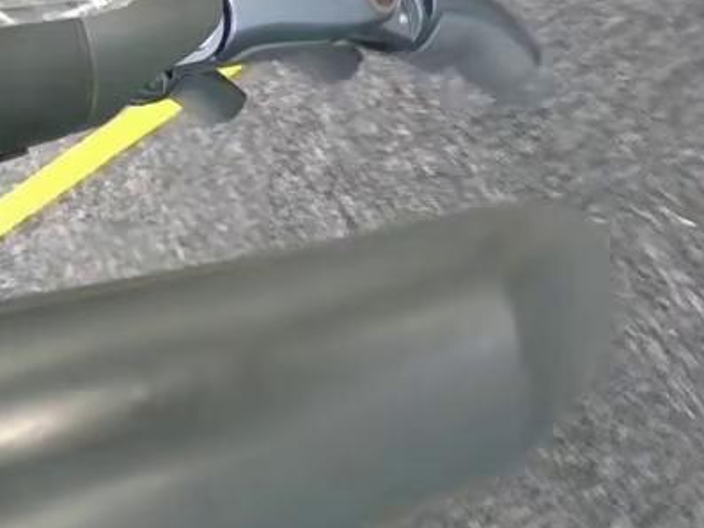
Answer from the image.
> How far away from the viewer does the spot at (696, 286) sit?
Roughly 58.2 cm.
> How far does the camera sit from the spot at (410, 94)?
Roughly 67.5 cm.
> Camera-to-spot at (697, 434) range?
Roughly 56.3 cm.
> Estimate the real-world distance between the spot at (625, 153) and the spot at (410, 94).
Roughly 18.8 cm.
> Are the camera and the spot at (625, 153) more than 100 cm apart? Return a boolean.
False
